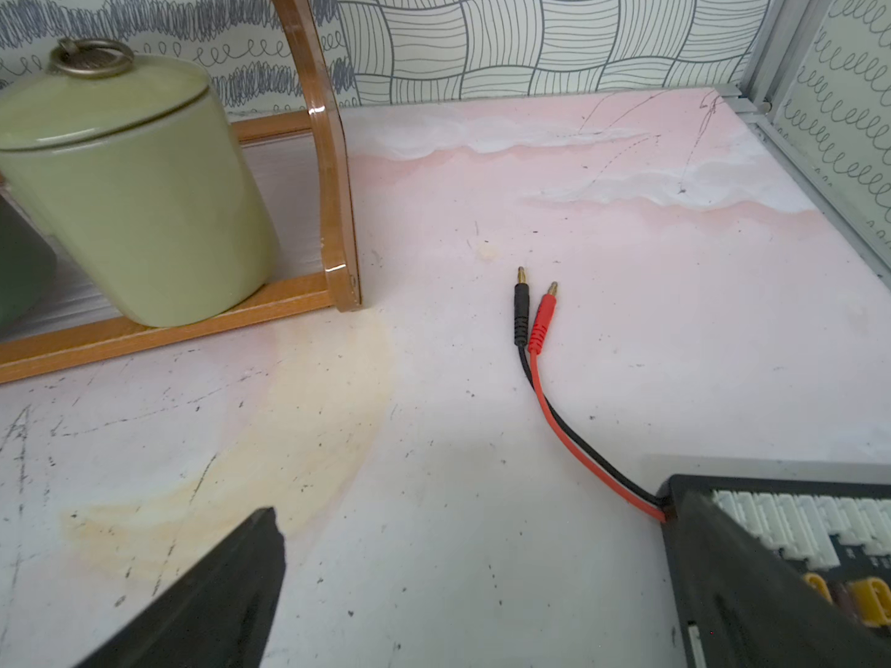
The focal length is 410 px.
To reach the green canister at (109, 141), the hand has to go left.
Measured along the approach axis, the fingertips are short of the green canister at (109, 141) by 8.2 cm.
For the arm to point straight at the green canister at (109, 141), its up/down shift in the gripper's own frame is 6.8 cm up.
